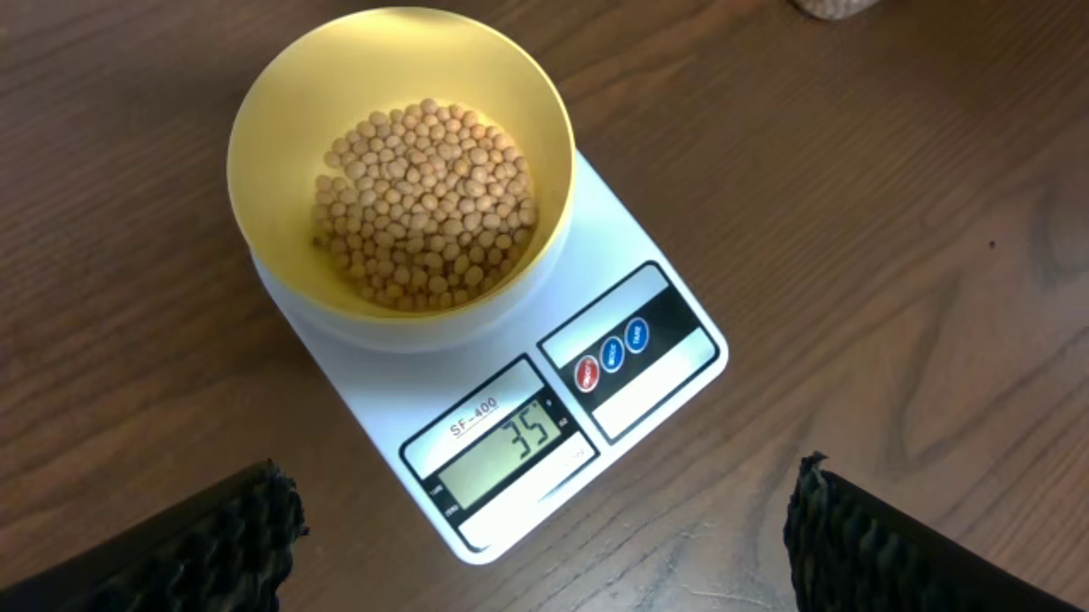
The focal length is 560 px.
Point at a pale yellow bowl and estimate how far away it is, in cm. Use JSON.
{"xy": [387, 58], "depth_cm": 21.7}
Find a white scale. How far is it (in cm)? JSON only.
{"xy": [501, 417], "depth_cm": 23.6}
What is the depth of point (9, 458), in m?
0.23
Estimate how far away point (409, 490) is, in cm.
22.7
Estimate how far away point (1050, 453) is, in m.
0.27
